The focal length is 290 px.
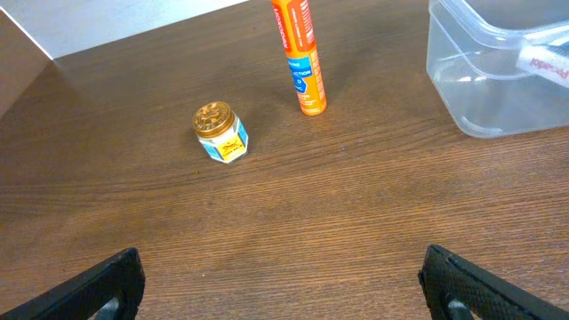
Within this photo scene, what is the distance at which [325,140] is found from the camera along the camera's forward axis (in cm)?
28.1

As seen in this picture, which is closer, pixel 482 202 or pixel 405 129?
pixel 482 202

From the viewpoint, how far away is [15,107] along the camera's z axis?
0.52 metres

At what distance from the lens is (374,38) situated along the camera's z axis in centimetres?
36.2

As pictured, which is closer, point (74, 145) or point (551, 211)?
point (551, 211)

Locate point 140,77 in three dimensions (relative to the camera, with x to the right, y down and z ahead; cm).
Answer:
(-23.3, -13.4, 46.4)

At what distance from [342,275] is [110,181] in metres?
0.27

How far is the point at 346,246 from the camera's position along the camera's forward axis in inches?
8.37

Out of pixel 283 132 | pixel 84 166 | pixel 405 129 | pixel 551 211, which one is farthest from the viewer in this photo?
pixel 84 166

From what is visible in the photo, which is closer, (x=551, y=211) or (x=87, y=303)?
(x=87, y=303)

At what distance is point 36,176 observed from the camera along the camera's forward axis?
14.51 inches

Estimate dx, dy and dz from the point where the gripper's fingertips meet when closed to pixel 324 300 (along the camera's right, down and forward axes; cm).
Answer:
(2.7, 6.1, 9.9)

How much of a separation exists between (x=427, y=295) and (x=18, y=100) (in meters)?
0.73

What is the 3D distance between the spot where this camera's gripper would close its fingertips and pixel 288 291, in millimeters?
123

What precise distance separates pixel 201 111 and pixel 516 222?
0.27m

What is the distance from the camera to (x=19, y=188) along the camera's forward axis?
14.27 inches

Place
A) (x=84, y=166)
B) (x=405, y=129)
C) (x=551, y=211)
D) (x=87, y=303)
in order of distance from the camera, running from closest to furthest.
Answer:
1. (x=87, y=303)
2. (x=551, y=211)
3. (x=405, y=129)
4. (x=84, y=166)

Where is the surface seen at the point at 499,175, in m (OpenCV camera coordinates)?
(0.162, 0.011, 0.216)

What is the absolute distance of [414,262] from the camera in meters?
0.19

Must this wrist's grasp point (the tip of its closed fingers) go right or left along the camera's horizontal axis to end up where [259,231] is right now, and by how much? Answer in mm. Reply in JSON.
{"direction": "left", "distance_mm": 21}

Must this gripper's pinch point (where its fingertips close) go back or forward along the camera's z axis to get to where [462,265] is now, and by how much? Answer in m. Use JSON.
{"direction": "back", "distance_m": 0.019}

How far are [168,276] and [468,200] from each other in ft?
0.79

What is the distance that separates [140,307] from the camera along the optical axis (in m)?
0.22

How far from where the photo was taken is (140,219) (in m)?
0.28

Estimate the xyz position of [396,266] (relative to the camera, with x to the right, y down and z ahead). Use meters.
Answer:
(0.076, 0.072, 0.195)

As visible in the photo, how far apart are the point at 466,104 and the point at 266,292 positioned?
0.22 m

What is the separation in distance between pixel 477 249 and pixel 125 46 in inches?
25.54
